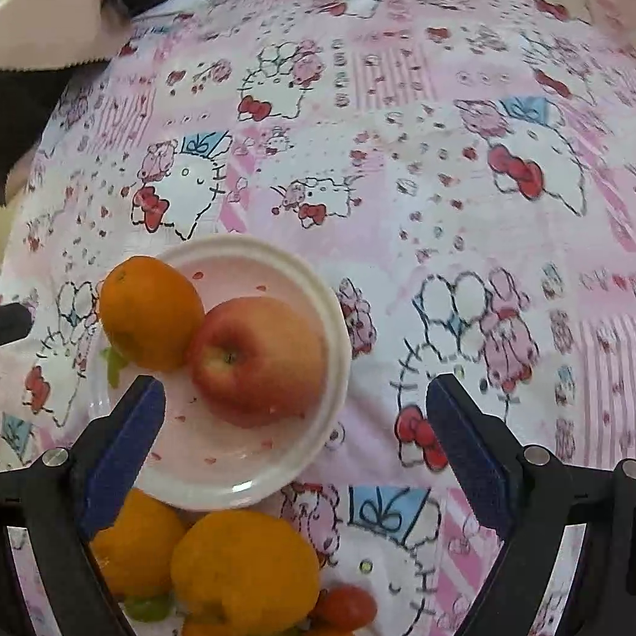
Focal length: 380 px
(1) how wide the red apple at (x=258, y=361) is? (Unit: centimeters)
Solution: Roughly 8.2 cm
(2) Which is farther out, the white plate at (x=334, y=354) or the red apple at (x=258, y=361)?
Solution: The white plate
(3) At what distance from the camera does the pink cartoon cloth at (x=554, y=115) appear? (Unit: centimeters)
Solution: Roughly 27.1 cm
